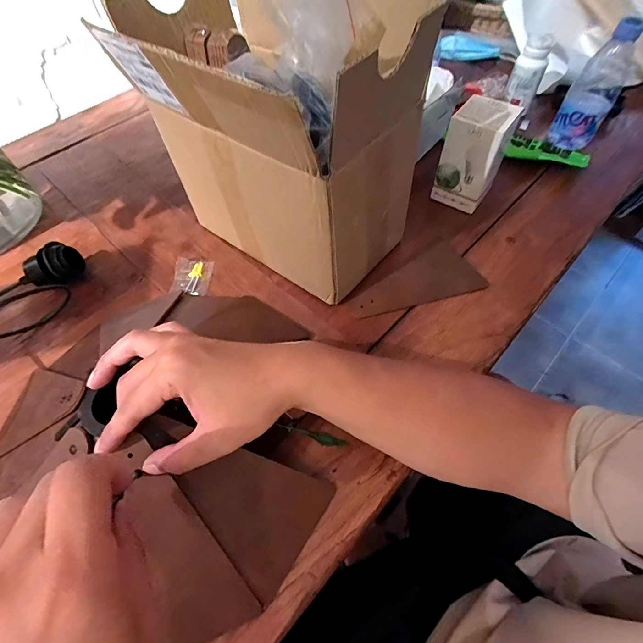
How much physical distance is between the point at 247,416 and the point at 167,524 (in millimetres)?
109

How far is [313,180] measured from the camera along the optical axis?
29.0 centimetres

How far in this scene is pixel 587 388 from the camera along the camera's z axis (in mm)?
1096

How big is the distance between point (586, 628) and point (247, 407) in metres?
0.279

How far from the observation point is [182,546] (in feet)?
0.873

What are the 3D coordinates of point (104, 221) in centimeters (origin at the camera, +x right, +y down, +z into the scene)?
(-32.7, -15.0, 53.4)

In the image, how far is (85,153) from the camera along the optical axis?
2.098 feet

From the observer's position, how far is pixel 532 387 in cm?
113.0

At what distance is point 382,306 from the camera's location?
43.2cm

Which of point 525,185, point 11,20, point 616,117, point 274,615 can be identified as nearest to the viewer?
point 274,615

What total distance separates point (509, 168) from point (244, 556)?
611 millimetres

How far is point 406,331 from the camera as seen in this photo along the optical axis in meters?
0.412

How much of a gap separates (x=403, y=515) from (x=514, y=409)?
0.455m

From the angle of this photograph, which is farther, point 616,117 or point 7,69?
point 7,69

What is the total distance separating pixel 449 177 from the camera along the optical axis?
49.4 cm

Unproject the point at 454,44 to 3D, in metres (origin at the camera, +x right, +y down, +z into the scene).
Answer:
(0.273, -0.568, 0.727)

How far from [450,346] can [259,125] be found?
0.959ft

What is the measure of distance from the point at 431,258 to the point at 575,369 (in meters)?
0.962

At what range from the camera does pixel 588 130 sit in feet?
1.763

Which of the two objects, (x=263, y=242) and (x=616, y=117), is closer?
(x=263, y=242)

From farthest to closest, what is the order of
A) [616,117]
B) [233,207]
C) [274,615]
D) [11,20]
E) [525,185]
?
[11,20] → [616,117] → [525,185] → [233,207] → [274,615]

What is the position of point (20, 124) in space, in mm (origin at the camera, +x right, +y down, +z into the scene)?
(-857, -562, 1009)
